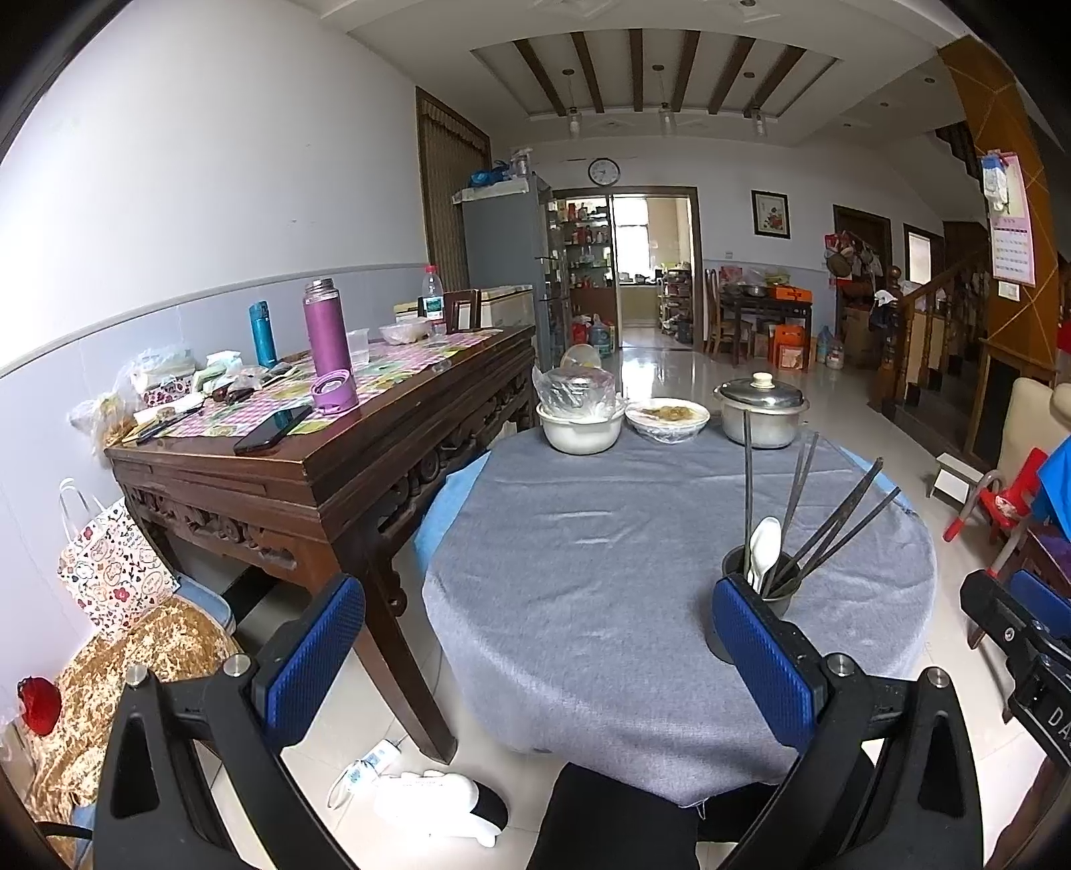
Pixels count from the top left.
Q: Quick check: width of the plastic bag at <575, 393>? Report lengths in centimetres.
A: Maybe 15.1 centimetres.
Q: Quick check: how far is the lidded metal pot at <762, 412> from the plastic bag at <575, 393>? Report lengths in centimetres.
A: I get 37.6 centimetres.
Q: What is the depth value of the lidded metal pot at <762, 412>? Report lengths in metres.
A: I'd say 0.722 metres.
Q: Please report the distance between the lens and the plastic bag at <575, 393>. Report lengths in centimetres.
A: Roughly 76.9 centimetres.
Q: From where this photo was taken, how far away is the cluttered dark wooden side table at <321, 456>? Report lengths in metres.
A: It's 0.427 metres away.
